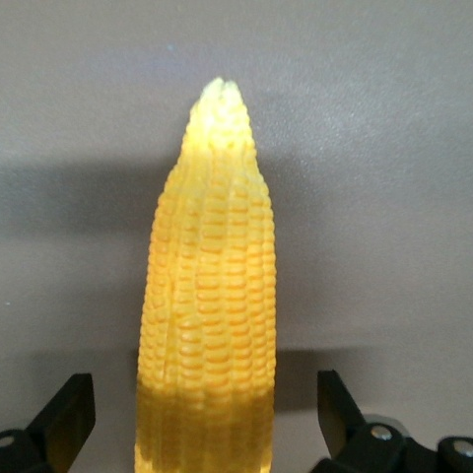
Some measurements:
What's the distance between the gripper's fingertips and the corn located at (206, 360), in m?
0.050 m.
